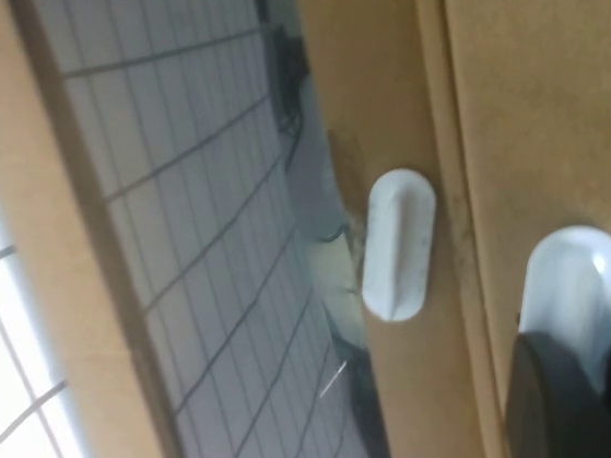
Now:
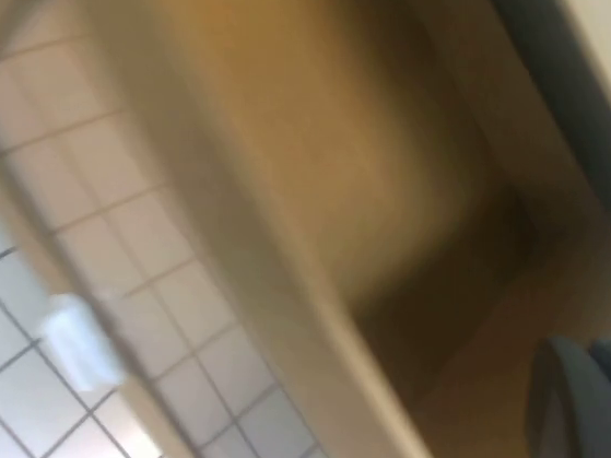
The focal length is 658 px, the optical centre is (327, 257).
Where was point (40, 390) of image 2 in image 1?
out of view
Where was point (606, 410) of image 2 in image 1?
on the gripper
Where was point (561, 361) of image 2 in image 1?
on the gripper
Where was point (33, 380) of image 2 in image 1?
out of view
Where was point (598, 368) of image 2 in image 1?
on the gripper
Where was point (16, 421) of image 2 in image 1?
out of view
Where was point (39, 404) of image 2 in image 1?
out of view
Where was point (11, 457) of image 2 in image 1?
out of view
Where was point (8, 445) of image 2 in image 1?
out of view
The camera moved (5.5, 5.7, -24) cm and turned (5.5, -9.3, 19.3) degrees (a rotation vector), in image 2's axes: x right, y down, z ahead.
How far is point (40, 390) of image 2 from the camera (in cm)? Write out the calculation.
Same point in image 1: out of view, so can't triangulate
Depth ≈ 35.4 cm
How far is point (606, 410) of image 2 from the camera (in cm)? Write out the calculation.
Same point in image 1: it moves with the camera, so can't triangulate
Depth ≈ 8.8 cm
